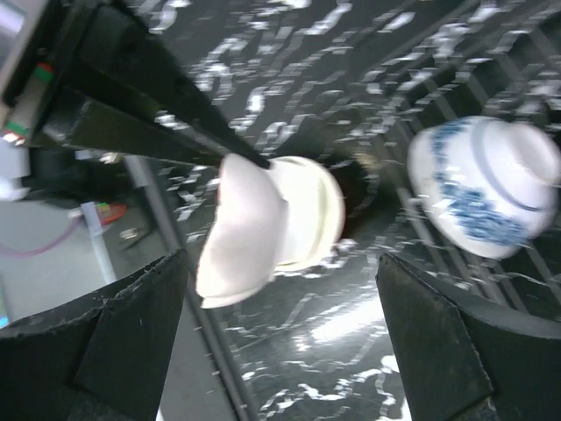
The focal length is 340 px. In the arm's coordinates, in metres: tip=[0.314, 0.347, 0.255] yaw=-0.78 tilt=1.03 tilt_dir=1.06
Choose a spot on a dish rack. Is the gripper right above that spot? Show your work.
Dish rack: at (486, 59)
Where the gripper would land: (373, 252)
Gap right in the image ≈ 0.117 m
Gap up in the image ≈ 0.187 m
Image right, in the arm's axes = (cos(yaw), sin(yaw)) = (cos(-0.78), sin(-0.78)) = (0.711, -0.703)
Image up, in the arm's axes = (-sin(yaw), cos(yaw)) = (0.703, 0.711)
Move = gap right × image right + gap up × image up = 0.117 × (0.711, -0.703) + 0.187 × (0.703, 0.711) = (0.215, 0.051) m
Goal = tip + move = (0.314, 0.347) + (0.215, 0.051) = (0.529, 0.398) m
Distance to move = √(0.215² + 0.051²) = 0.221 m
Lined up (within 0.02 m)? 0.221 ≥ 0.02, so no
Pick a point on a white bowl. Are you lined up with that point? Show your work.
White bowl: at (484, 173)
Where the gripper would land: (373, 252)
Gap right in the image ≈ 0.095 m
Gap up in the image ≈ 0.053 m
Image right, in the arm's axes = (cos(yaw), sin(yaw)) = (cos(-0.78), sin(-0.78)) = (0.711, -0.703)
Image up, in the arm's axes = (-sin(yaw), cos(yaw)) = (0.703, 0.711)
Move = gap right × image right + gap up × image up = 0.095 × (0.711, -0.703) + 0.053 × (0.703, 0.711) = (0.105, -0.029) m
Goal = tip + move = (0.314, 0.347) + (0.105, -0.029) = (0.419, 0.318) m
Distance to move = √(0.105² + (-0.029)²) = 0.109 m
Lined up (within 0.02 m)? 0.109 ≥ 0.02, so no
